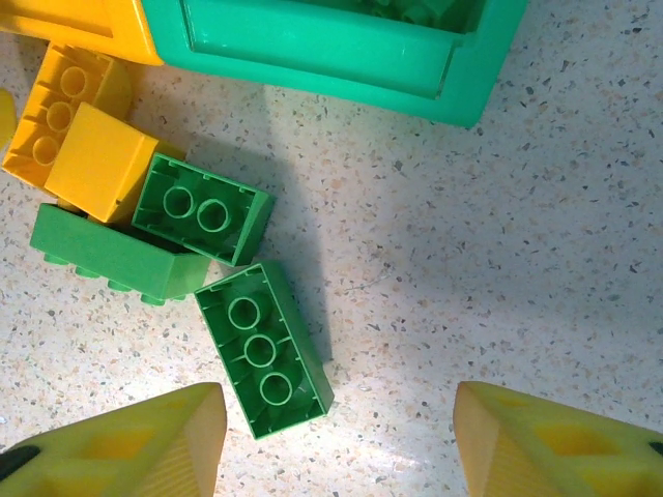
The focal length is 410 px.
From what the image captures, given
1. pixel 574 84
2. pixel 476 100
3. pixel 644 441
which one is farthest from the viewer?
pixel 574 84

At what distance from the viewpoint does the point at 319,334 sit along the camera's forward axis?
0.18m

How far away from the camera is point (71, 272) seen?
0.645 feet

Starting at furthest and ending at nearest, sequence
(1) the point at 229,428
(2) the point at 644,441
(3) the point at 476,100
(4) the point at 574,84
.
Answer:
(1) the point at 229,428 > (4) the point at 574,84 > (3) the point at 476,100 > (2) the point at 644,441

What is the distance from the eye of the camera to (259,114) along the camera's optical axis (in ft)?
0.59

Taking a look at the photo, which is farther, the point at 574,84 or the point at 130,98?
the point at 130,98

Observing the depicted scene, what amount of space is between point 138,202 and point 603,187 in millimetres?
187

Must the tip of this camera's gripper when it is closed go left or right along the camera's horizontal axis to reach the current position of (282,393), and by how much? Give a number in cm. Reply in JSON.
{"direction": "left", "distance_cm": 2.2}

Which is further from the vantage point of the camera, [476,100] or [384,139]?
[384,139]

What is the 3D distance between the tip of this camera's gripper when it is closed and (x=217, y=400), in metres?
0.03

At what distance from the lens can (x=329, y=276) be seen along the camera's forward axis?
17.5 cm

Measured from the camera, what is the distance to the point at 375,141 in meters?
0.17

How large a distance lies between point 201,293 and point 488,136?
132 mm

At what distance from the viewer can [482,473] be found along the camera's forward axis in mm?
78

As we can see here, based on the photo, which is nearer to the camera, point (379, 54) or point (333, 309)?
point (379, 54)

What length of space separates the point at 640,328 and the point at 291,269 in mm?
141

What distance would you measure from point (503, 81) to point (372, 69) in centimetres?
6.3

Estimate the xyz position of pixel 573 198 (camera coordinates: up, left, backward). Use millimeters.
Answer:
(21, -95, -158)

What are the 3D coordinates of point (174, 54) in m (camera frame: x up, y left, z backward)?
(0.073, 0.058, -0.148)

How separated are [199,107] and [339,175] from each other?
0.07 m

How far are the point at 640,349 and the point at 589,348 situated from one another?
0.059 ft

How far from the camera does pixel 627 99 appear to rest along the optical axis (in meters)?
0.15

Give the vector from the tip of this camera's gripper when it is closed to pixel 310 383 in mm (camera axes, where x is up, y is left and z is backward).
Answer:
(-19, 11, -72)

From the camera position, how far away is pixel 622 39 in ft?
0.51

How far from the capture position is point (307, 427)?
0.584 ft

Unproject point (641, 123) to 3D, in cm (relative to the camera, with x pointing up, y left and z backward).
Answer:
(4.9, -11.8, -15.4)

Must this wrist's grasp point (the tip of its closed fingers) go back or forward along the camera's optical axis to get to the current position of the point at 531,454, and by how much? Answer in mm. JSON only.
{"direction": "back", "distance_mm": 33}
